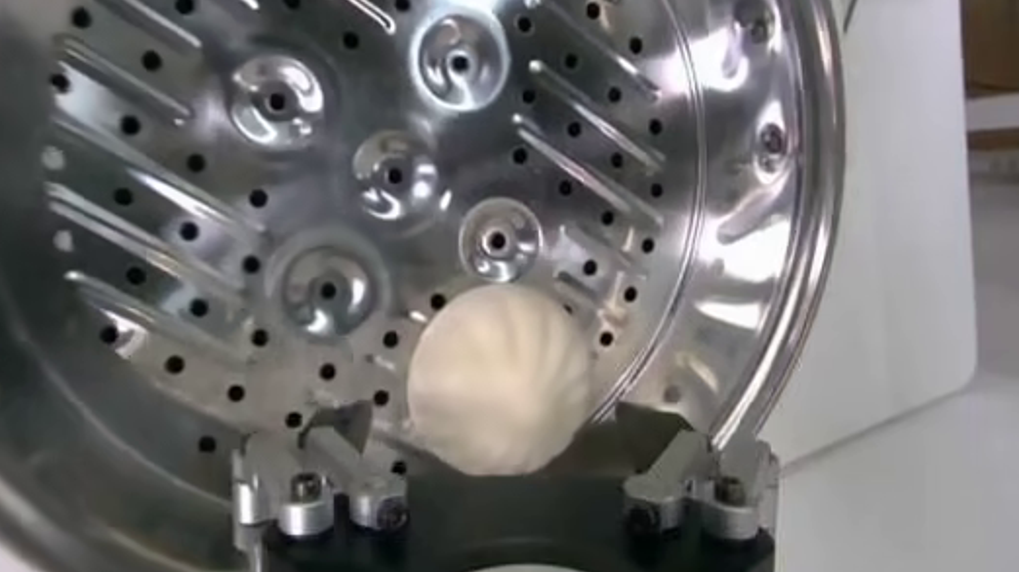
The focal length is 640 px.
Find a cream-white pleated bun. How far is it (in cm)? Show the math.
Pixel: (500, 389)
Edge pixels: (408, 378), (588, 378)
Size in pixels = 588 - 408 = 180 px
Physical size ≈ 6.9 cm
Depth = focal length · physical size / size in pixels = 640 · 6.9 / 180 = 24.5 cm
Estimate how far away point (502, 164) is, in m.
0.267
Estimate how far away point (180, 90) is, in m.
0.225
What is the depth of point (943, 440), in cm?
50.5
